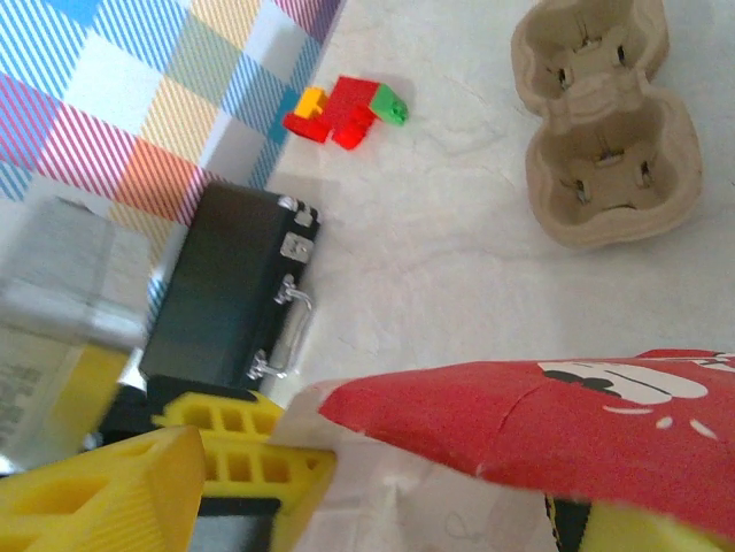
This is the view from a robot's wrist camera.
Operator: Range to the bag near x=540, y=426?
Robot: 79mm
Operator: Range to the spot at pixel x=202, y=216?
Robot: 615mm
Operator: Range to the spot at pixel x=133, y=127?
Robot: 567mm
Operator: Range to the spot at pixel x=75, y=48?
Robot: 501mm
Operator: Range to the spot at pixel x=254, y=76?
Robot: 664mm
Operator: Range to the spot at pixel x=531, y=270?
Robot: 388mm
